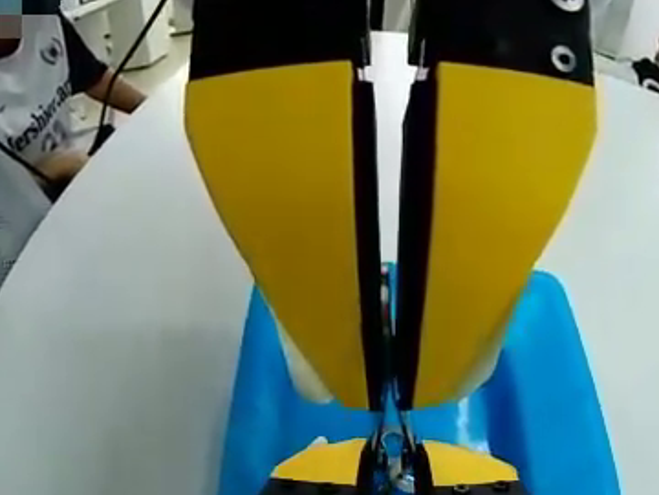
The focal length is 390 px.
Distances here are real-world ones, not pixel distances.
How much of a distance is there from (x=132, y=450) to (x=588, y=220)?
0.32 metres

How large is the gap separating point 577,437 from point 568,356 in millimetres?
31

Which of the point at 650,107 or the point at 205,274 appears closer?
the point at 205,274

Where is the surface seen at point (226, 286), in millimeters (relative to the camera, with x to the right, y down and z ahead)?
(-58, 21, 209)

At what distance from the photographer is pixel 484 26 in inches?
1.52

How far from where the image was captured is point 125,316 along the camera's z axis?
195 millimetres

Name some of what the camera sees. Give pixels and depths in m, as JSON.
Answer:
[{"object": "blue container", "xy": [561, 391], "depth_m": 0.118}]

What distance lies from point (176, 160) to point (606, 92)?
61.8cm

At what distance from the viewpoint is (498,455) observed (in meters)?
0.13

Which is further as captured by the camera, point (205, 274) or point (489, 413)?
point (205, 274)

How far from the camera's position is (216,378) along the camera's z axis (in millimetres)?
170

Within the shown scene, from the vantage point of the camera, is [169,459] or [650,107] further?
[650,107]

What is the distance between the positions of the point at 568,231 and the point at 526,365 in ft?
0.45

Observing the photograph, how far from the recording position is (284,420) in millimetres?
151

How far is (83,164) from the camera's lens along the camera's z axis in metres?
0.55

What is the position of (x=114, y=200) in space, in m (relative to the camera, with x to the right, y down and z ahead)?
(-0.171, -0.038, 0.270)

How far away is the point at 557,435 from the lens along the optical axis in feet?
0.37

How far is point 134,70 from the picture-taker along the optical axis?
110.13 inches
